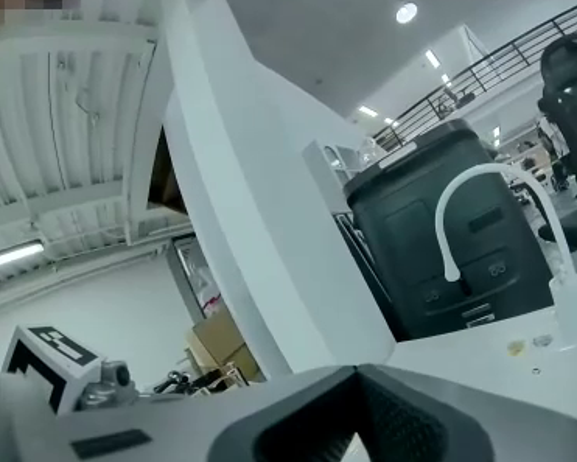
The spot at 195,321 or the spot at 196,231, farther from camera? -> spot at 195,321
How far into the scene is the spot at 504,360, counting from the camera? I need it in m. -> 0.27
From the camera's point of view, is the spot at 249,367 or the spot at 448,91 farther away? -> spot at 448,91
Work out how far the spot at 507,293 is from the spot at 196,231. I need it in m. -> 1.66
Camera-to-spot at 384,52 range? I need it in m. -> 4.35
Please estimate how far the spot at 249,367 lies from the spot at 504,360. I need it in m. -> 1.42
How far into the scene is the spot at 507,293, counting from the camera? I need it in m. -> 0.49
